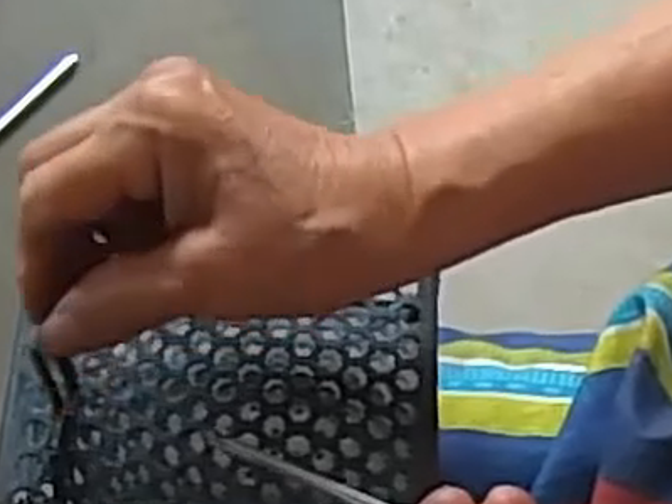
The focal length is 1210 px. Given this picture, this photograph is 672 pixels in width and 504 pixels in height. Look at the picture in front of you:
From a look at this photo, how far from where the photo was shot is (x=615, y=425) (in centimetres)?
46.7

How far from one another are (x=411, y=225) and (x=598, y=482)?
0.553ft

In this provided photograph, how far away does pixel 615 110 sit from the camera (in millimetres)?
349

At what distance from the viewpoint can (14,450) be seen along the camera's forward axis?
0.395 m

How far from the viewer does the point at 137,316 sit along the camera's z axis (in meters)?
0.341

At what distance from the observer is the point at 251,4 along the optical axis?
0.584m

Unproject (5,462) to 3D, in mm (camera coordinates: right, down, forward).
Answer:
(-110, 70, 393)

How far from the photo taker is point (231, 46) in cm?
56.7

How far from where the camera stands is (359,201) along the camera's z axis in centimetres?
34.2

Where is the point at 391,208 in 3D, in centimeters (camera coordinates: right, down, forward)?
(1.5, -1.2, 34.5)

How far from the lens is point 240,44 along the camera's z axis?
56.7 cm

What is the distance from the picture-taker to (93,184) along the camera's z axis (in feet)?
1.097

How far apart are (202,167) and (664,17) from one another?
0.478 ft

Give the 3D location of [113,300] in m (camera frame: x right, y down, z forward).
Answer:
(-0.063, 0.014, 0.338)

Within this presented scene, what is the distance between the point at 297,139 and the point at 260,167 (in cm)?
2.1
